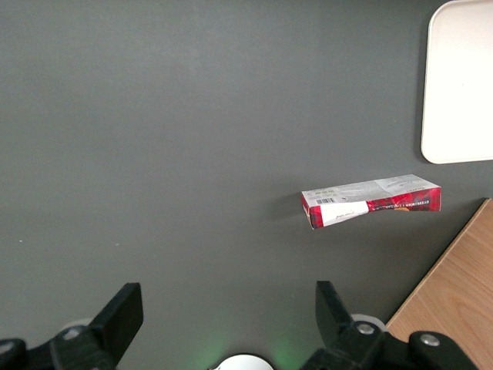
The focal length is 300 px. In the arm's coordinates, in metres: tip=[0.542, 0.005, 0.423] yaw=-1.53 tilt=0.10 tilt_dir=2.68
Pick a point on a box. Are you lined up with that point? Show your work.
Box: at (373, 200)
Where the gripper would land: (251, 161)
Offset right in the image ≈ 0.198 m
Offset up in the image ≈ -0.049 m
Image right, in the arm's axes = (cos(yaw), sin(yaw)) = (cos(-1.53), sin(-1.53)) = (0.041, -0.999)
Image up, in the arm's axes = (-sin(yaw), cos(yaw)) = (0.999, 0.041)
Move = offset right × image right + offset up × image up = 0.198 × (0.041, -0.999) + (-0.049) × (0.999, 0.041) = (-0.041, -0.200) m
Goal = tip + move = (0.542, 0.005) + (-0.041, -0.200) = (0.501, -0.195) m
Distance to move = √((-0.041)² + (-0.200)²) = 0.204 m
Lined up (within 0.02 m)? 0.204 ≥ 0.02, so no
